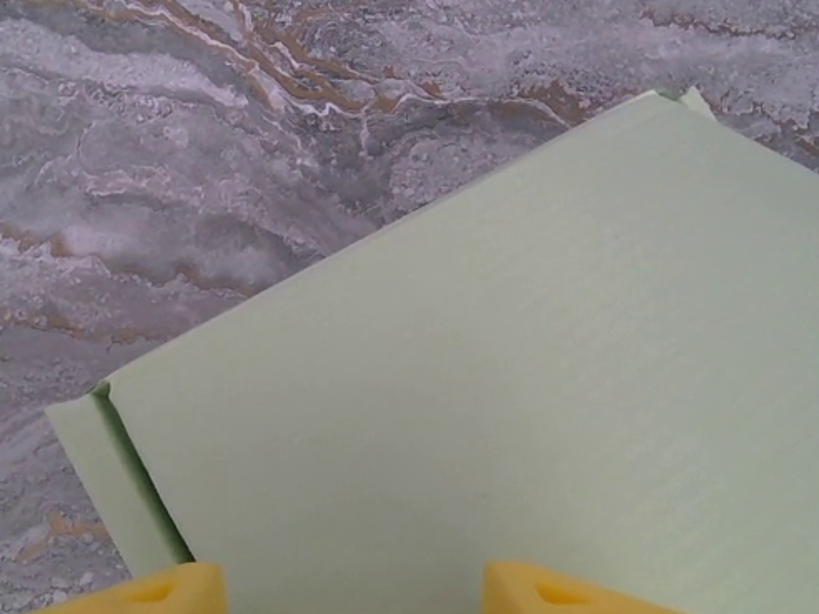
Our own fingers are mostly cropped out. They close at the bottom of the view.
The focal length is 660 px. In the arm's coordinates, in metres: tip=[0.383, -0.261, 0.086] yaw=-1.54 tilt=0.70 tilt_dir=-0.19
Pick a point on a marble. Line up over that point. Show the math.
Marble: pixel (70, 153)
Where the gripper would land: (344, 593)
Offset right in the image ≈ -0.063 m
Offset up in the image ≈ 0.103 m
Image right, in the arm's axes = (cos(yaw), sin(yaw)) = (cos(-1.54), sin(-1.54)) = (0.031, -1.000)
Image up, in the arm's axes = (-sin(yaw), cos(yaw)) = (1.000, 0.031)
Move = offset right × image right + offset up × image up = -0.063 × (0.031, -1.000) + 0.103 × (1.000, 0.031) = (0.101, 0.066) m
Target = tip + move = (0.383, -0.261) + (0.101, 0.066) = (0.484, -0.195) m
Length of the move = √(0.101² + 0.066²) = 0.121 m
Lined up before the move (within 0.02 m)? 0.121 ≥ 0.02, so no
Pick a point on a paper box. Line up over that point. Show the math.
Paper box: pixel (591, 368)
Where the gripper would land: (344, 593)
Offset right in the image ≈ 0.044 m
Offset up in the image ≈ 0.037 m
Image right, in the arm's axes = (cos(yaw), sin(yaw)) = (cos(-1.54), sin(-1.54)) = (0.031, -1.000)
Image up, in the arm's axes = (-sin(yaw), cos(yaw)) = (1.000, 0.031)
Move = offset right × image right + offset up × image up = 0.044 × (0.031, -1.000) + 0.037 × (1.000, 0.031) = (0.038, -0.043) m
Target = tip + move = (0.383, -0.261) + (0.038, -0.043) = (0.421, -0.304) m
Length of the move = √(0.038² + (-0.043)²) = 0.057 m
Lined up before the move (within 0.02 m)? 0.057 ≥ 0.02, so no
